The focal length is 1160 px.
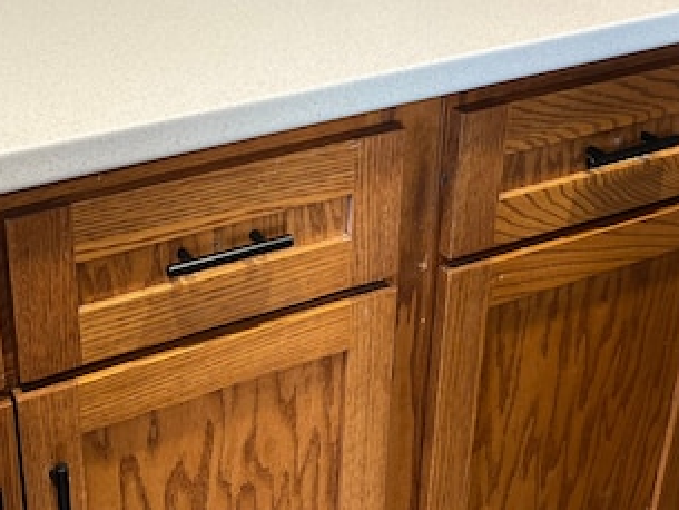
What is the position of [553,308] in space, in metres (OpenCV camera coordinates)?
(0.24, 0.06, 1.37)

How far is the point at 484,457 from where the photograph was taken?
56.2 inches

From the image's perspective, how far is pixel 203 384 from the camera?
1.13 m

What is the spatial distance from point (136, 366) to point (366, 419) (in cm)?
30

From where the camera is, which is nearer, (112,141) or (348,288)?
(112,141)

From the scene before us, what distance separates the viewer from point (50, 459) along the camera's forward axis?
1.08 metres

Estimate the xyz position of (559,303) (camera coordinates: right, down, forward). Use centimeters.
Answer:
(25, 5, 137)

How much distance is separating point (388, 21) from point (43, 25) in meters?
0.35

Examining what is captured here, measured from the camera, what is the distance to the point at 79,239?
0.99 m

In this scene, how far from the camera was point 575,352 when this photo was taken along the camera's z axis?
1.43 meters

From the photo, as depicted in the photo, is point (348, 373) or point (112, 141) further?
point (348, 373)

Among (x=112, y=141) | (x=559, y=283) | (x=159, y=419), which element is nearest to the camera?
(x=112, y=141)

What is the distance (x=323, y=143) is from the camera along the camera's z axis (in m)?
1.08

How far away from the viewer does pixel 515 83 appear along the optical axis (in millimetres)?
1178

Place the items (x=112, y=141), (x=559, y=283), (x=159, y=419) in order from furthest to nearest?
(x=559, y=283) → (x=159, y=419) → (x=112, y=141)

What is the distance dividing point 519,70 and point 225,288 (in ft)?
1.16

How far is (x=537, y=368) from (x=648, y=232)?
0.66ft

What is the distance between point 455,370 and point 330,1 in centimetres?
43

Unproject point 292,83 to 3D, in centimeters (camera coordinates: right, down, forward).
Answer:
(-4, -15, 103)

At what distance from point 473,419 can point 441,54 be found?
1.53 ft

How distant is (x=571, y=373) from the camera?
56.6 inches

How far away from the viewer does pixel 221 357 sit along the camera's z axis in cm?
113
